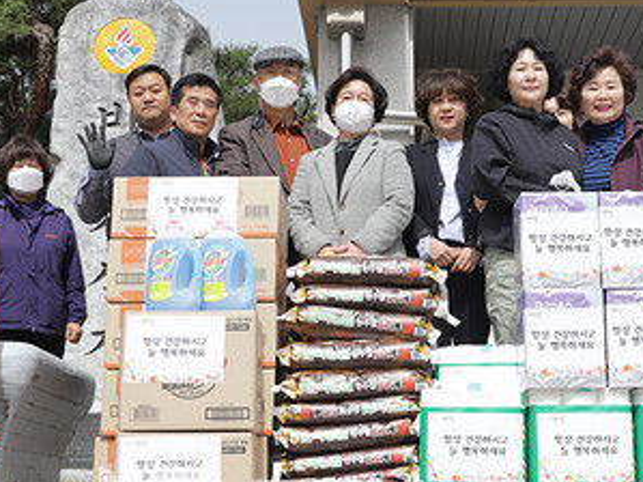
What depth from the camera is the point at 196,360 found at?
10.1 feet

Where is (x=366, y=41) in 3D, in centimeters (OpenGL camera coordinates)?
(33, 146, -774)

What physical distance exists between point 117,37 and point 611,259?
5.17m

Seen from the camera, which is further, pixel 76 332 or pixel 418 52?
pixel 418 52

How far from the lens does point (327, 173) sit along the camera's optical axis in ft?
13.0

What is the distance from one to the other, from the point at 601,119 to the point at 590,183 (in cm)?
26

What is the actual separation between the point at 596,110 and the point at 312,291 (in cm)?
132

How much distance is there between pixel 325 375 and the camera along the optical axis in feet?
11.1

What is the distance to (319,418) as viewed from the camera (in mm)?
3335

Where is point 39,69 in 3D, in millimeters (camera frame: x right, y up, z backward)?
(-3256, 1984, -12444)

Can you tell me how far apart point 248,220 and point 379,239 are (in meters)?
0.52

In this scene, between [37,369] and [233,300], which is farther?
[37,369]

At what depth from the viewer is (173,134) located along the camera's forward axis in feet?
14.0

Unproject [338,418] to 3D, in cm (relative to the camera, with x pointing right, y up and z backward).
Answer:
(6, -56, -334)

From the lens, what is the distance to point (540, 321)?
10.2ft

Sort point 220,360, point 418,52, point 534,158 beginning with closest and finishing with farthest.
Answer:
point 220,360
point 534,158
point 418,52

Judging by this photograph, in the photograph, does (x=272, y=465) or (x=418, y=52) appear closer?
(x=272, y=465)

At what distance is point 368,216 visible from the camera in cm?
390

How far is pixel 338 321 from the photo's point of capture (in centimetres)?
344

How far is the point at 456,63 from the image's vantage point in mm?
8797

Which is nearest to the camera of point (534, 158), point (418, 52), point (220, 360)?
point (220, 360)

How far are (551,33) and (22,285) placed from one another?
5.09m

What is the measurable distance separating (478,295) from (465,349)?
0.89 metres
